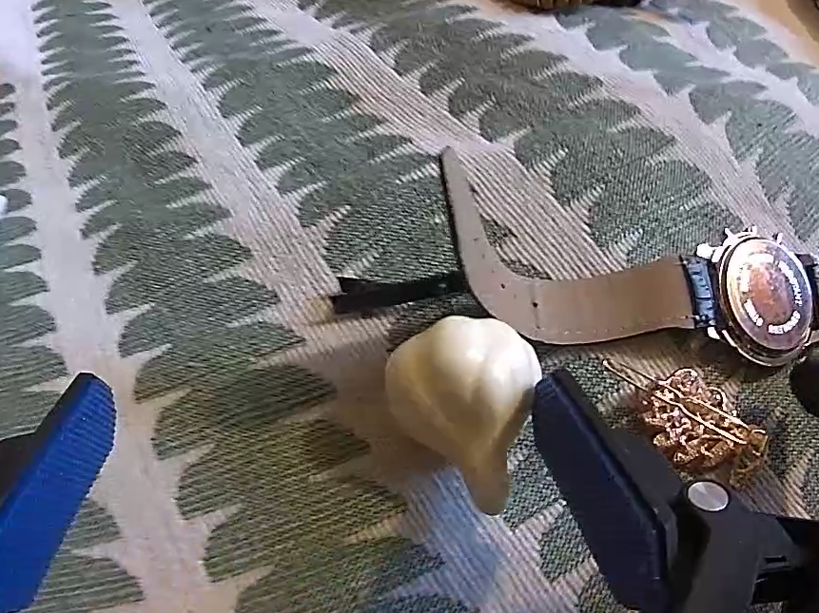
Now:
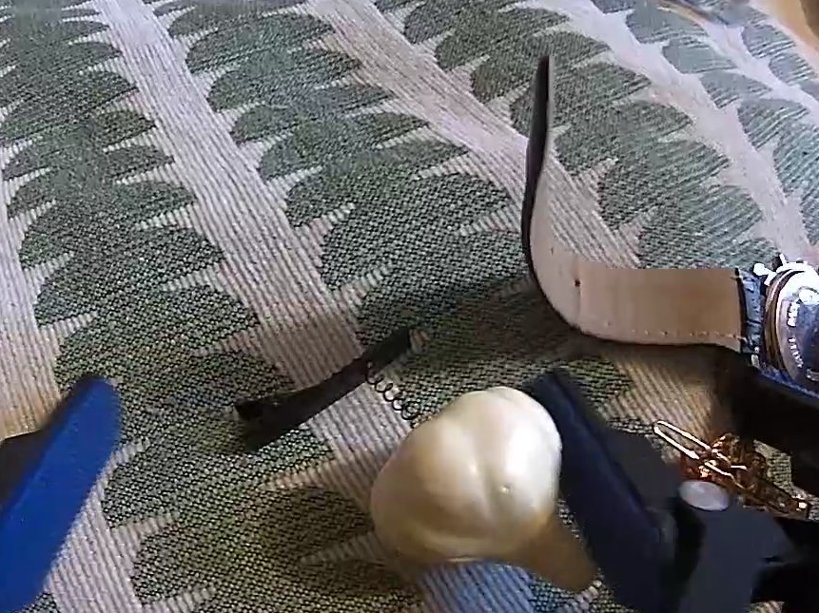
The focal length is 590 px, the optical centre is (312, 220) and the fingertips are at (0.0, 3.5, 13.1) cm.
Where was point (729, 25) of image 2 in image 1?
[693, 22]
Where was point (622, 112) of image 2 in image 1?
[576, 111]
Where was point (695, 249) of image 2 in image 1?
[642, 217]
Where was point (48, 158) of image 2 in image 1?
[112, 192]
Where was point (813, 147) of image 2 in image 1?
[769, 119]
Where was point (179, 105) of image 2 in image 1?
[214, 143]
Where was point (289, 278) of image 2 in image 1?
[302, 266]
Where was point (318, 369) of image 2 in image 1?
[324, 329]
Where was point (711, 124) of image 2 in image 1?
[660, 109]
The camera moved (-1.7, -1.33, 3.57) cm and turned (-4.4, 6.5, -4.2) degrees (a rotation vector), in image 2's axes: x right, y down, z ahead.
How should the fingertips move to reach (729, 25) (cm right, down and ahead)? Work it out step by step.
In image 1: (693, 22)
Lens distortion: too large to triangulate
Estimated depth ≈ 18.1 cm
Right of the camera ≈ 16.5 cm
Down from the camera ≈ -7.7 cm
From the fingertips = (right, down, depth) - fingertips = (16.5, -7.7, 18.1) - (0.0, 3.5, 13.1) = (16.5, -11.2, 5.0) cm
Between the fingers? no
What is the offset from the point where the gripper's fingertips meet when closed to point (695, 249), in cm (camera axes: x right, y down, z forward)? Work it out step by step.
In image 1: (642, 217)
Lens distortion: too large to triangulate
Estimated depth ≈ 12.0 cm
Right of the camera ≈ 9.2 cm
Down from the camera ≈ 0.7 cm
From the fingertips = (right, down, depth) - fingertips = (9.2, 0.7, 12.0) - (0.0, 3.5, 13.1) = (9.2, -2.8, -1.1) cm
Between the fingers? no
